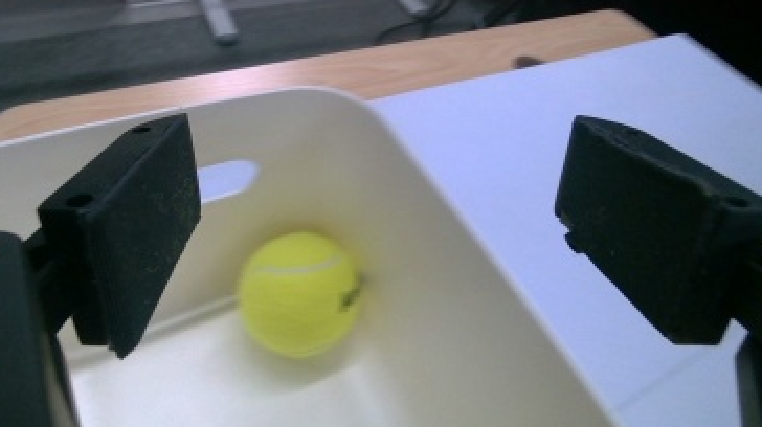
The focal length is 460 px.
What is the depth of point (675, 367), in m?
0.305
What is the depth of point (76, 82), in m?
1.322
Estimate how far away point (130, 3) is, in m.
1.604
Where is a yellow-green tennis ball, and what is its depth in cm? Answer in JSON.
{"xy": [298, 283], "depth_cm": 22.7}
